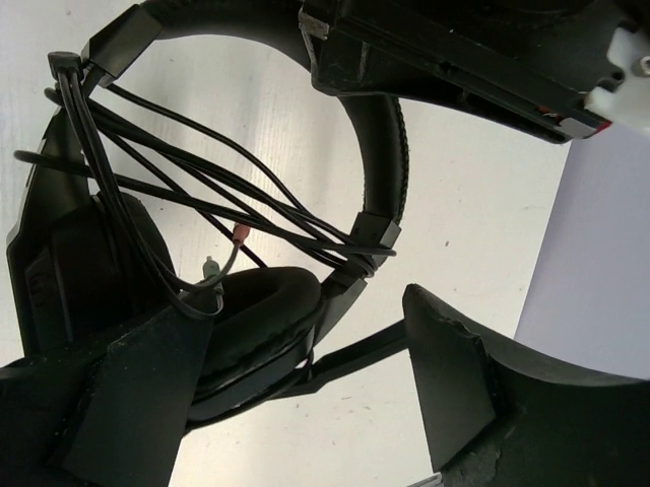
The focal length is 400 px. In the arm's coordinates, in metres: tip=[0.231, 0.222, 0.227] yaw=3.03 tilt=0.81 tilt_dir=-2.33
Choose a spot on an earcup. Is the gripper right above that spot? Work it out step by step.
Earcup: at (255, 316)
Spot straight below the gripper: (175, 209)
Gap right in the image: about -0.012 m, after correcting for the viewing angle (in raw pixels, the point is right of the landing spot)
Gap up in the image: about -0.014 m
Image right, in the arm's axes = (cos(yaw), sin(yaw)) = (cos(3.03), sin(3.03)) = (-0.994, 0.111)
Image up, in the arm's axes = (-sin(yaw), cos(yaw)) = (-0.111, -0.994)
Move = gap right * image right + gap up * image up = -0.012 * (-0.994, 0.111) + (-0.014) * (-0.111, -0.994) = (0.013, 0.013) m
Target = tip + move = (0.231, 0.222) + (0.013, 0.013) = (0.244, 0.235) m
Length of the move = sqrt(0.013^2 + 0.013^2) = 0.018 m
Lined up (within 0.02 m)? 0.018 < 0.02, so yes
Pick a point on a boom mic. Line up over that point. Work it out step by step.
Boom mic: at (361, 350)
Spot straight below the gripper: (175, 209)
Gap right in the image: about 0.035 m
Gap up in the image: about -0.039 m
Image right, in the arm's axes = (cos(yaw), sin(yaw)) = (cos(3.03), sin(3.03)) = (-0.994, 0.111)
Image up, in the arm's axes = (-sin(yaw), cos(yaw)) = (-0.111, -0.994)
Move = gap right * image right + gap up * image up = 0.035 * (-0.994, 0.111) + (-0.039) * (-0.111, -0.994) = (-0.030, 0.043) m
Target = tip + move = (0.231, 0.222) + (-0.030, 0.043) = (0.201, 0.265) m
Length of the move = sqrt((-0.030)^2 + 0.043^2) = 0.052 m
Lined up before the move (within 0.02 m)? 0.052 >= 0.02, so no
